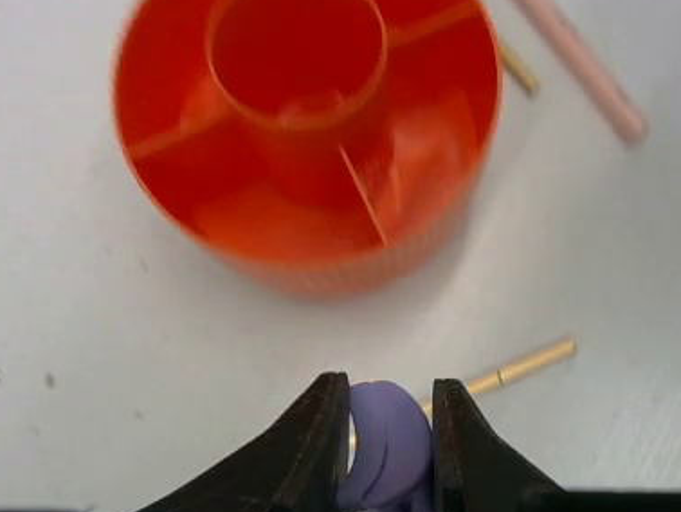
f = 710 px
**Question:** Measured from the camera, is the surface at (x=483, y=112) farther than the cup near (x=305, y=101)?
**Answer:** No

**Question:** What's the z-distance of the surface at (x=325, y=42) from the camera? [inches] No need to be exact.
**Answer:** ~12 in

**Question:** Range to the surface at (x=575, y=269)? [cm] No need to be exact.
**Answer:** ~36 cm

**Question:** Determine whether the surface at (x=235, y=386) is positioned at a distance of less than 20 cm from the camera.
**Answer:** No

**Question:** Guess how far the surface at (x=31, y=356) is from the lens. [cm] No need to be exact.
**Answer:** ~37 cm

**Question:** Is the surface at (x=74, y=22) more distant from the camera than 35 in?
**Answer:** No

